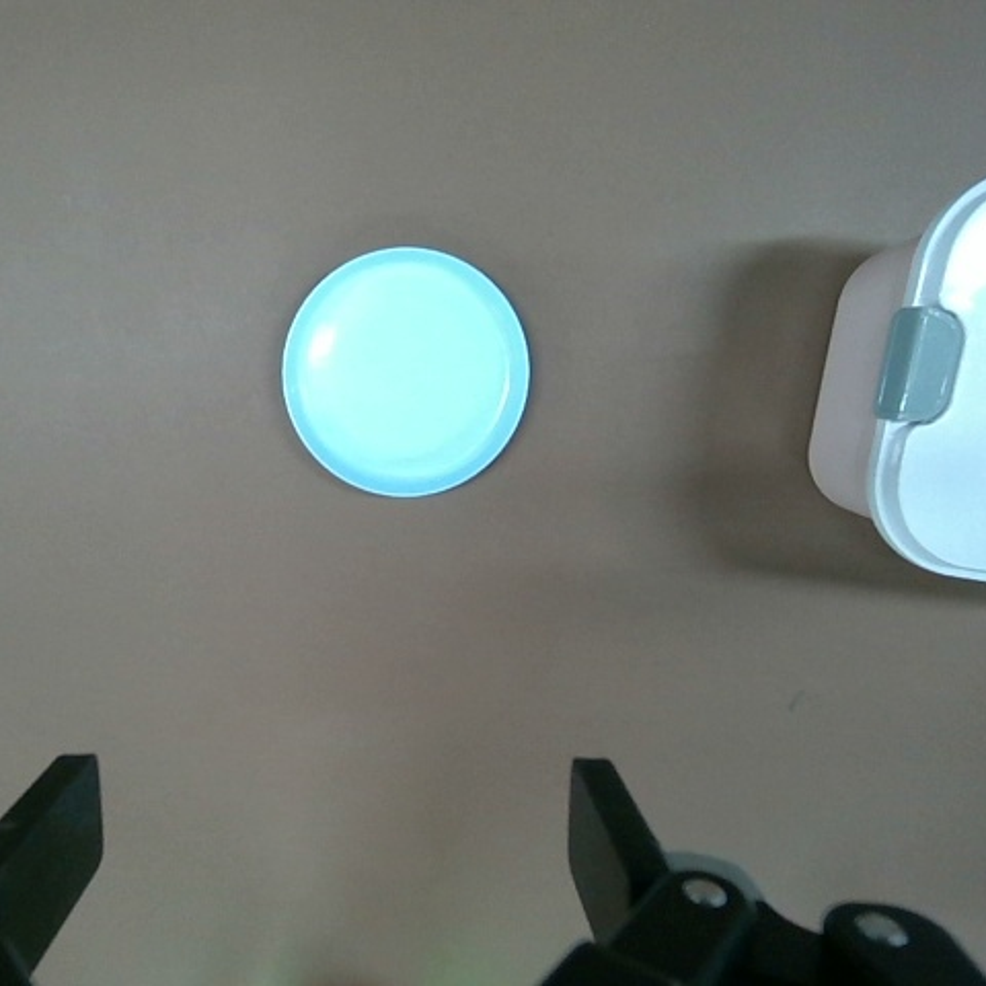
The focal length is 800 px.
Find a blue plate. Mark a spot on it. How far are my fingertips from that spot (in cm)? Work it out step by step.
Where the fingertips would meet: pixel (334, 802), depth ≈ 16.4 cm
Blue plate: pixel (407, 354), depth ≈ 61.0 cm
Forward = object depth - fingertip depth = 61.0 - 16.4 = 44.6 cm
Right of the fingertips ≈ 2.8 cm
Down from the fingertips ≈ -17.5 cm
Distance = sqrt(forward^2 + right^2 + down^2) = sqrt(44.6^2 + 2.8^2 + (-17.5)^2) = 48.0 cm
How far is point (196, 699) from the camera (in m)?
0.66
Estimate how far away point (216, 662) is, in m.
0.66
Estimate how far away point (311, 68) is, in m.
0.59
